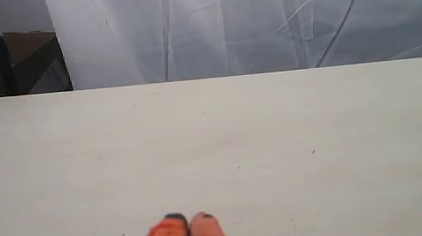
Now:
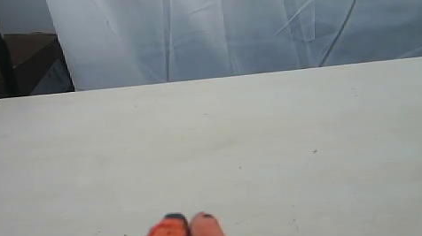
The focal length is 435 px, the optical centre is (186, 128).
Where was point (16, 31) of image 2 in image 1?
[15, 30]
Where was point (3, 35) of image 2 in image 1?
[2, 34]
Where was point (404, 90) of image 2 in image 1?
[403, 90]
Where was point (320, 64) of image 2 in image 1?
[318, 62]
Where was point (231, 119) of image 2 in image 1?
[230, 119]
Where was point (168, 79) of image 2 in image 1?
[166, 78]
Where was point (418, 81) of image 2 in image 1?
[416, 81]
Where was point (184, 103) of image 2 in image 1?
[183, 103]
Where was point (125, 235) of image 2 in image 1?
[124, 235]
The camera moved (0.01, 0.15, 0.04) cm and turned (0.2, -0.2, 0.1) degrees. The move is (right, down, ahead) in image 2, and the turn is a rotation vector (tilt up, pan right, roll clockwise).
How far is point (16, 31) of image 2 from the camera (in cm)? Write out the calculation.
Same point in image 1: (15, 30)
Lens distortion: small
With the camera's turn undone = (15, 30) rotated by (-0.2, 0.2, -0.1) degrees = (17, 32)
Shift in x = 17 - 16 = 1 px, too small to triangulate
Depth ≈ 100.2 cm
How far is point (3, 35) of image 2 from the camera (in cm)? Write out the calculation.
Same point in image 1: (2, 34)
Lens distortion: small
With the camera's turn undone = (2, 34) rotated by (-0.2, 0.2, -0.1) degrees = (4, 36)
Shift in x = 4 - 3 = 1 px, too small to triangulate
Depth ≈ 102.6 cm
